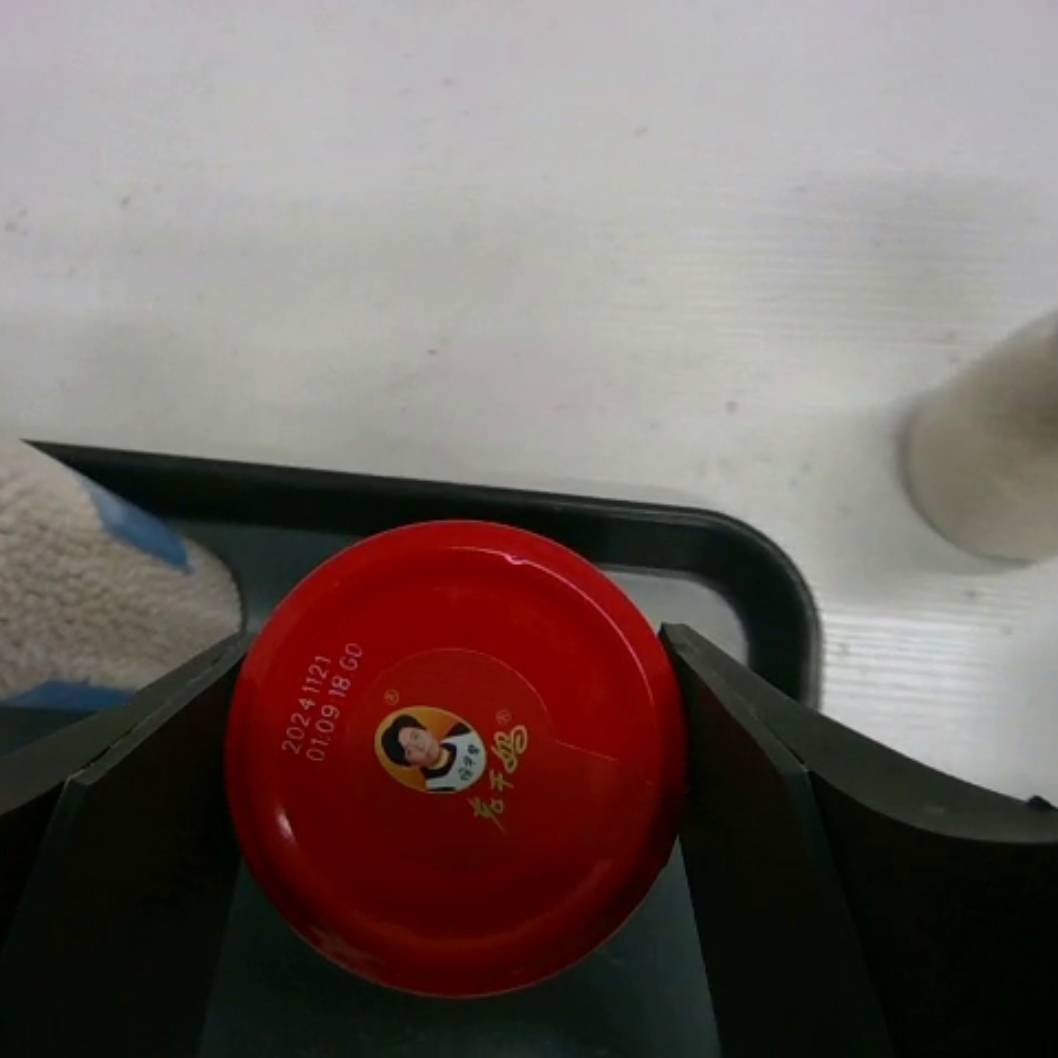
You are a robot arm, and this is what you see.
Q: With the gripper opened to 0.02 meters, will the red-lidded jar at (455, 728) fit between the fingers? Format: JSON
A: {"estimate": false}
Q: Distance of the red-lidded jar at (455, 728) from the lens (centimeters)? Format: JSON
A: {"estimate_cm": 11.6}
